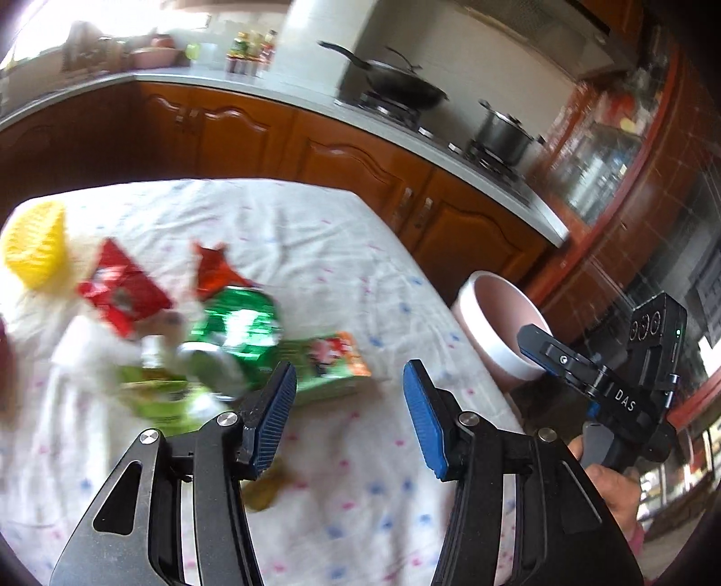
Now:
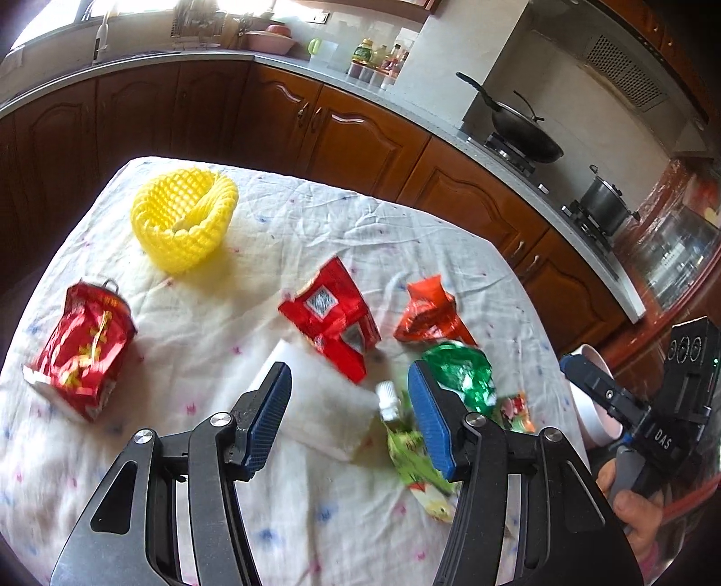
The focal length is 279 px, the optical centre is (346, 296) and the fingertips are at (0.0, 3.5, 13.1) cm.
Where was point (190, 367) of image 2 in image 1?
[38, 354]
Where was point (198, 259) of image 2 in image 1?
[47, 271]
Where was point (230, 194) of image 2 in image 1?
[58, 213]
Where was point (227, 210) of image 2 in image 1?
[56, 227]
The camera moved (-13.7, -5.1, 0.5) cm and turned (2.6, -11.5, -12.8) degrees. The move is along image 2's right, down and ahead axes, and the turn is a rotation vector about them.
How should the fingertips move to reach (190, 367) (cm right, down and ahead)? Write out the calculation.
Same point in image 1: (38, 354)
Lens distortion: too large to triangulate
Depth ≈ 16.8 cm
Right of the camera ≈ -10.9 cm
Down from the camera ≈ 4.9 cm
Offset = (right, down, depth) - fingertips = (-10.9, 4.9, 16.8) - (0.0, 3.5, 13.1) = (-10.9, 1.4, 3.7) cm
Is that point where the fingertips would close? no
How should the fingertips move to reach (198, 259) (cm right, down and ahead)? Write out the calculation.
Same point in image 1: (47, 271)
Lens distortion: too large to triangulate
Depth ≈ 20.4 cm
Right of the camera ≈ -12.2 cm
Down from the camera ≈ -3.0 cm
Offset = (right, down, depth) - fingertips = (-12.2, -3.0, 20.4) - (0.0, 3.5, 13.1) = (-12.2, -6.5, 7.3) cm
Is that point where the fingertips would close? no
